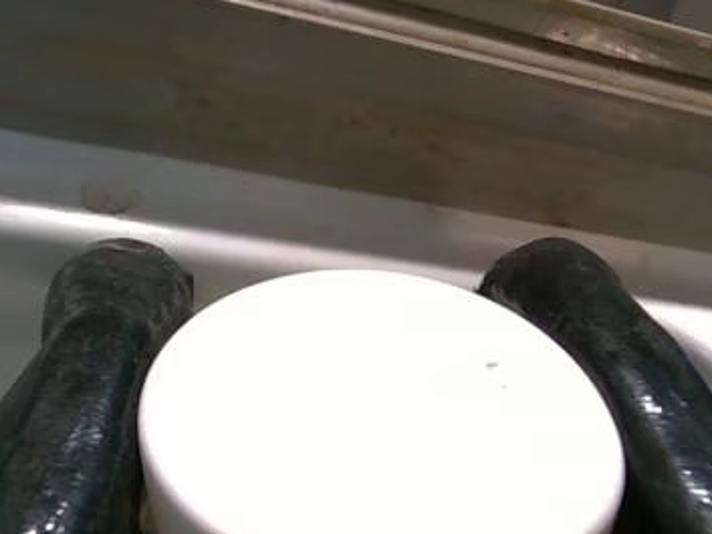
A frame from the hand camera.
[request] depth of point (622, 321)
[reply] 7.9 centimetres
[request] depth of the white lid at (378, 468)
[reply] 6.2 centimetres
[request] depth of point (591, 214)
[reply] 14.1 centimetres
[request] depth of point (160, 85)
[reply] 11.3 centimetres
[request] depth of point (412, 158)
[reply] 12.8 centimetres
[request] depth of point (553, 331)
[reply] 8.1 centimetres
